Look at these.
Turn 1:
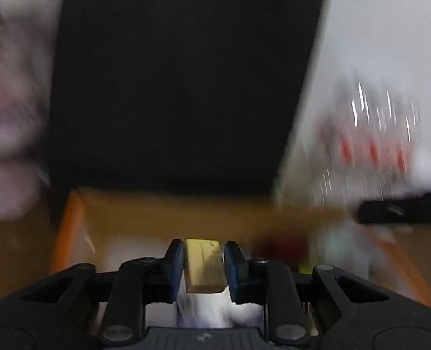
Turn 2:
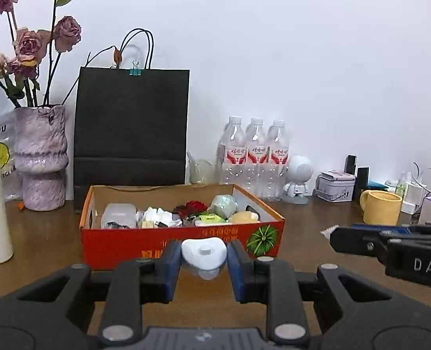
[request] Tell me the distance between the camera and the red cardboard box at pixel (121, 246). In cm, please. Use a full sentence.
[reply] From where the picture was taken, the red cardboard box at pixel (121, 246) is about 40.4 cm away.
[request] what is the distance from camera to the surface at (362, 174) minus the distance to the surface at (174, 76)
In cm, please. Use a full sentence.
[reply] The surface at (362, 174) is farther from the camera than the surface at (174, 76) by 22.4 cm.
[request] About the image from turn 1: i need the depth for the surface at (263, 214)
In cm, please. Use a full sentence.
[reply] The distance between the lens and the surface at (263, 214) is 32.6 cm.
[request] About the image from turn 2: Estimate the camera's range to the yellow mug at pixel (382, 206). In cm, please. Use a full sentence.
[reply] Measured from the camera, the yellow mug at pixel (382, 206) is 63.4 cm away.
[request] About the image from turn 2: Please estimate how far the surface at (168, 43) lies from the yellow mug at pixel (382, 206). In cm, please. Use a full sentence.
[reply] The distance from the surface at (168, 43) to the yellow mug at pixel (382, 206) is 67.1 cm.
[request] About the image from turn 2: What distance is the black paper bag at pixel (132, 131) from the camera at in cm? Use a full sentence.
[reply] From the look of it, the black paper bag at pixel (132, 131) is 62.1 cm from the camera.
